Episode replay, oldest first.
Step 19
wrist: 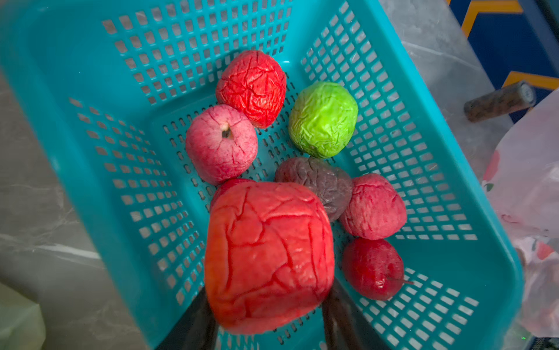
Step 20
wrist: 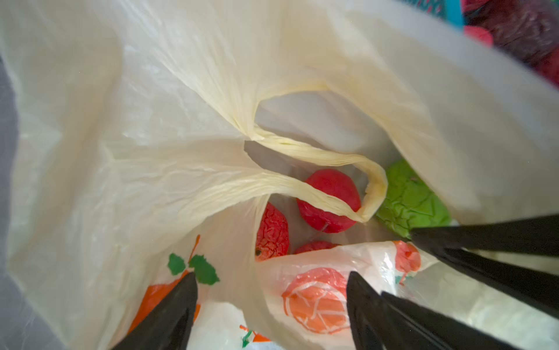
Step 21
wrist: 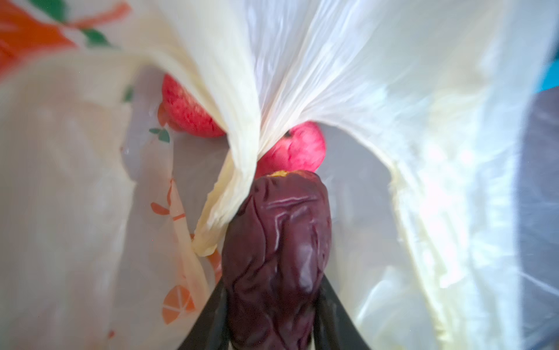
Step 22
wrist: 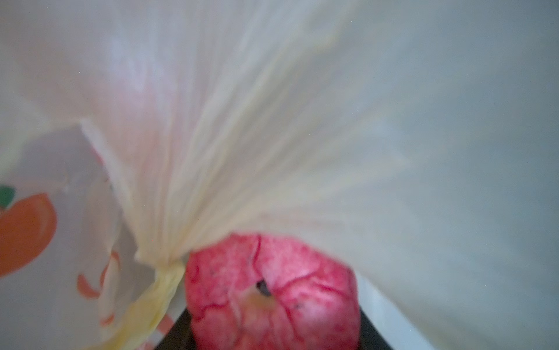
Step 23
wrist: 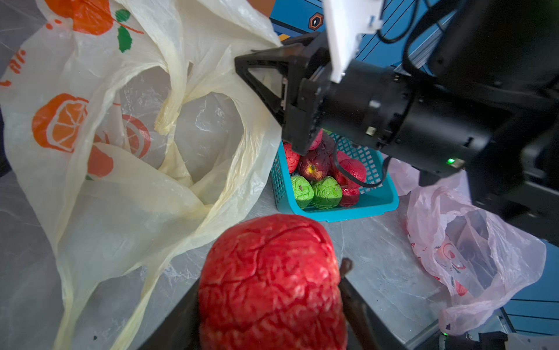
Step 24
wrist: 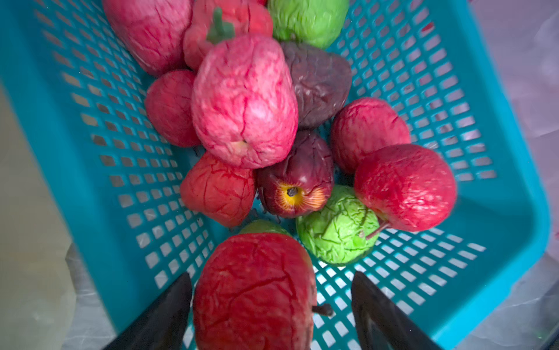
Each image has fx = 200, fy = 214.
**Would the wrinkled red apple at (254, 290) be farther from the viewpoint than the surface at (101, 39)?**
No.

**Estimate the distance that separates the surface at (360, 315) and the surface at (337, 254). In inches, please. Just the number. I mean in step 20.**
2.9

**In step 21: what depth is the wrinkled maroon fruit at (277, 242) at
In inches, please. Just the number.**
3.0

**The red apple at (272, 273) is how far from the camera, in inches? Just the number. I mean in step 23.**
2.8

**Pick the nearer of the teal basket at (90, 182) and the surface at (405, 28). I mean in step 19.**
teal basket at (90, 182)

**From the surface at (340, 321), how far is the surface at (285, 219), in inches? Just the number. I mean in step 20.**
3.4

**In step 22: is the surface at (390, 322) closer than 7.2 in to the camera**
Yes.

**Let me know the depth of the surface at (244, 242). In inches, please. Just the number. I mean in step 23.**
3.1

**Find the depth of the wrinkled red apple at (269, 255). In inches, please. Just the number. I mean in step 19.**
2.7

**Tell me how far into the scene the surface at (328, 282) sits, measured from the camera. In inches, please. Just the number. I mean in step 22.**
2.5

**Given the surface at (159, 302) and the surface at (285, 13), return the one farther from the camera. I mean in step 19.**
surface at (285, 13)

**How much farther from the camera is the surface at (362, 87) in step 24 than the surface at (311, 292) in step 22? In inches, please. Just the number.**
6.0

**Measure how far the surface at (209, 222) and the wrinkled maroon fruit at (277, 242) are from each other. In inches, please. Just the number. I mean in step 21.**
1.5

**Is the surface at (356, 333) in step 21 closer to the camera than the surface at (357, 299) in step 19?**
Yes.

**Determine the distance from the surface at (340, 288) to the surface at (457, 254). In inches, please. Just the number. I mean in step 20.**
2.9

